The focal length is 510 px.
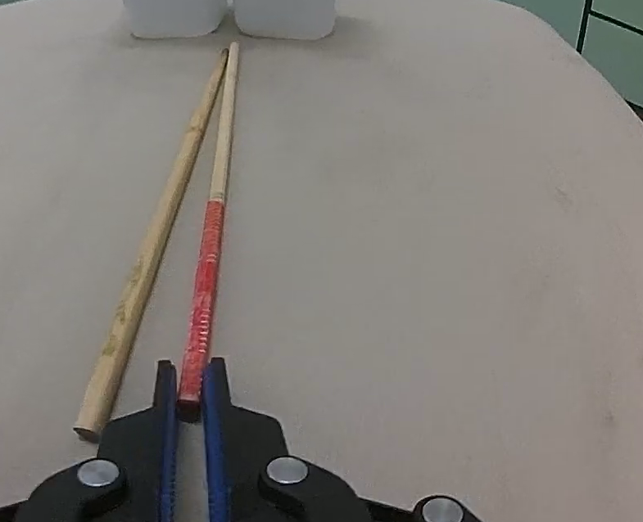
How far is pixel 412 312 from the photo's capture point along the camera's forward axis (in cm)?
14.8

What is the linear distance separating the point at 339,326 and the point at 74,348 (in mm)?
76

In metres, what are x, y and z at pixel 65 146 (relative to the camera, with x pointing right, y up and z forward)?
(-0.114, 0.053, 0.202)

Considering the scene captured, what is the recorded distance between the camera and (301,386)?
0.128 m

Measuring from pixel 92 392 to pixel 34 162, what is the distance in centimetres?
13.0

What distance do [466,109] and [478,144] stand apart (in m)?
0.032

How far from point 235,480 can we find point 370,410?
51 millimetres

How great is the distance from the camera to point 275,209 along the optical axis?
0.579 ft

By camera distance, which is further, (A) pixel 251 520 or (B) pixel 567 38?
(B) pixel 567 38

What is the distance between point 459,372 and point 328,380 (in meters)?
0.037

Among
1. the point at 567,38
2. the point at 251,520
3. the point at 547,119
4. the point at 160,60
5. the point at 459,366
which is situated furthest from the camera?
the point at 567,38

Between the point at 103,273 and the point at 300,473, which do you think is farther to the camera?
the point at 103,273

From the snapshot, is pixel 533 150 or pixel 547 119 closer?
pixel 533 150

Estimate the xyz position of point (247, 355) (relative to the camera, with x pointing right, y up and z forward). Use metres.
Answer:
(-0.019, -0.026, 0.134)

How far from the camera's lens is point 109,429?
0.293 feet

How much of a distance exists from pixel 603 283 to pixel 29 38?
398 millimetres

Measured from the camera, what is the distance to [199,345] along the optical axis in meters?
0.130

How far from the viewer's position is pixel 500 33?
0.329 m

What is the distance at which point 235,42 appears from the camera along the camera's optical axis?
278 mm

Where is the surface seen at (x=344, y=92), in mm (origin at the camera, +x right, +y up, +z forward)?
(14, 83, 244)

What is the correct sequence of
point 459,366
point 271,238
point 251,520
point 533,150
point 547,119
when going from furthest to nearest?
point 547,119
point 533,150
point 271,238
point 459,366
point 251,520

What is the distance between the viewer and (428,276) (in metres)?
0.158

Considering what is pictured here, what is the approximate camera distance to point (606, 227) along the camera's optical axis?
0.182m
